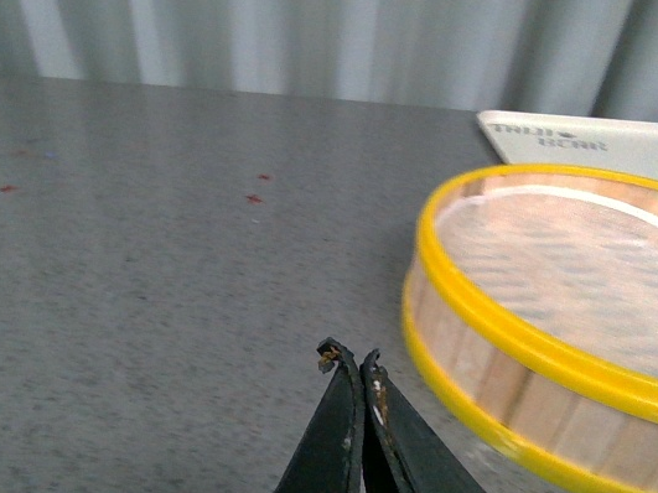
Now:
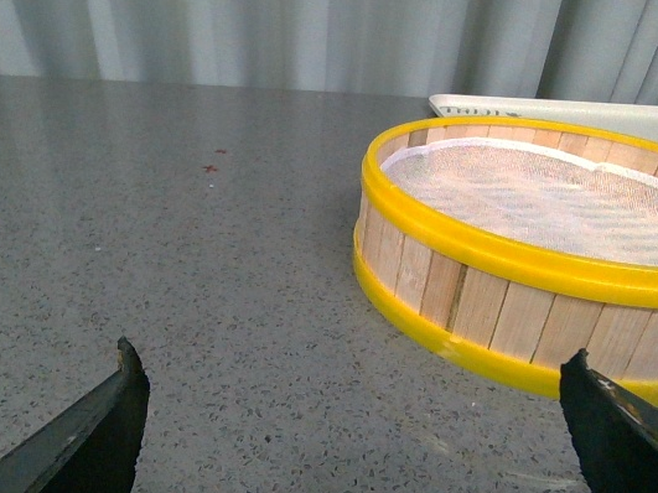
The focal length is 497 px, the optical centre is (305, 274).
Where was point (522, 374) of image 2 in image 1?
[584, 483]
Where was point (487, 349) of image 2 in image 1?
[548, 453]
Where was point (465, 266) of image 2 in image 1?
[532, 372]
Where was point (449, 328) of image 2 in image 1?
[507, 425]
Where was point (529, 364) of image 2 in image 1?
[594, 475]
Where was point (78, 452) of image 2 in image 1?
on the gripper
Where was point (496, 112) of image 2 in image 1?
[549, 133]
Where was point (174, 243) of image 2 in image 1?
[219, 293]
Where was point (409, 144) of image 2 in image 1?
[464, 194]
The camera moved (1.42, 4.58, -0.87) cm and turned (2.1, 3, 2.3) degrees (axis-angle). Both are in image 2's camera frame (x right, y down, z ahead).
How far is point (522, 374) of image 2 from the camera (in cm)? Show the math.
In image 1: (584, 483)
Lens distortion: small
Without the rotation = (584, 483) rotated by (-2.1, -3, -2.3) degrees = (563, 488)
Parallax in y = 488 - 374 = 114 px
Pixels from centre = 488 - 274 = 214 px
Depth = (focal length × move down - pixels from centre × move ahead) / parallax = (497 × 4.58 - 214 × (-0.87)) / 114 = (2276.26 - (-186.18)) / 114 = 2462.44 / 114 = 21.6 cm
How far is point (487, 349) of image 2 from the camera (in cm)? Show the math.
In image 1: (548, 453)
Lens distortion: small
Without the rotation = (548, 453) rotated by (-2.1, -3, -2.3) degrees = (527, 460)
Parallax in y = 460 - 349 = 111 px
Pixels from centre = 460 - 274 = 186 px
Depth = (focal length × move down - pixels from centre × move ahead) / parallax = (497 × 4.58 - 186 × (-0.87)) / 111 = (2276.26 - (-161.82)) / 111 = 2438.08 / 111 = 22.0 cm
